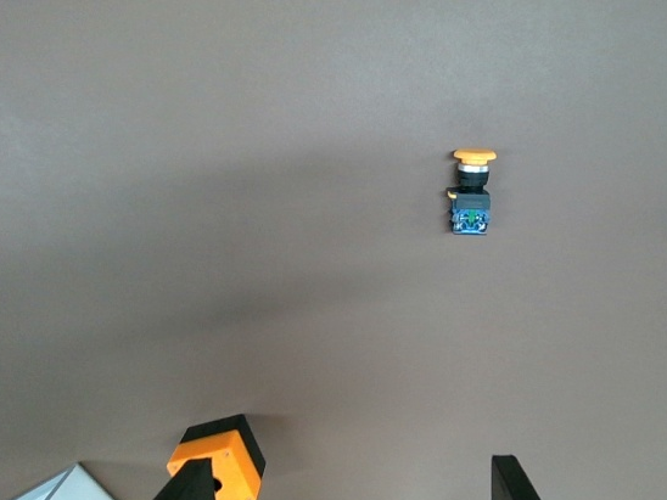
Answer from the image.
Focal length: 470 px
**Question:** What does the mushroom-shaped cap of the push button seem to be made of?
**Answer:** Plastic, by the look of it.

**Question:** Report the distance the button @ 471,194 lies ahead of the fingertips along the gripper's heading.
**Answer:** around 29.8 centimetres

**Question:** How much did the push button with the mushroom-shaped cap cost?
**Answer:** Can't tell from a photo.

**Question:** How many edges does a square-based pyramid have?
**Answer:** A square-based pyramid has eight edges: four around the base and four rising to the apex.

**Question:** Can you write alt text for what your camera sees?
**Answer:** A push button with a yellow-orange cap lies on a plain grey-brown surface, with an orange and black block and a pale object near the bottom edge.

